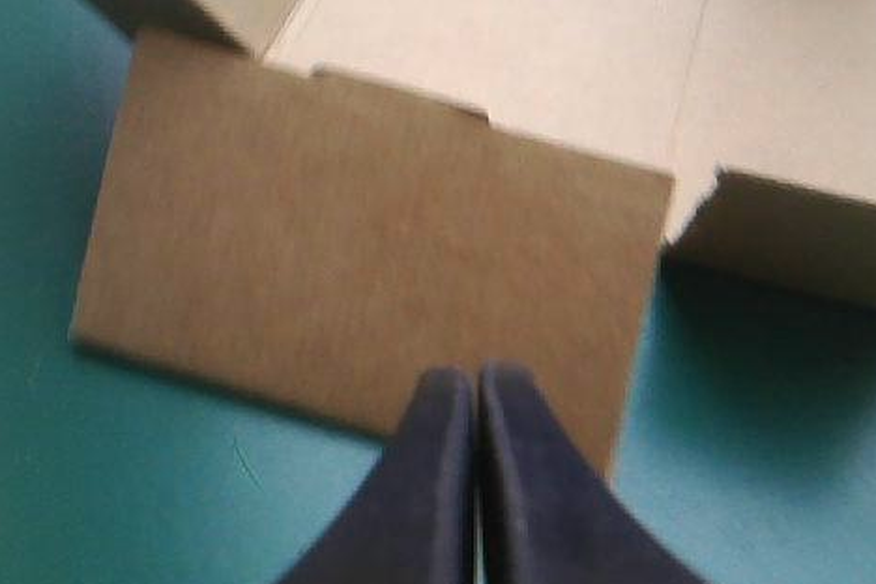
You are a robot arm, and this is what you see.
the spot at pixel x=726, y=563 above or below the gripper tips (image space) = below
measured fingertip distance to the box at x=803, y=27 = 322 millimetres
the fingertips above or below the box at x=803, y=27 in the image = below
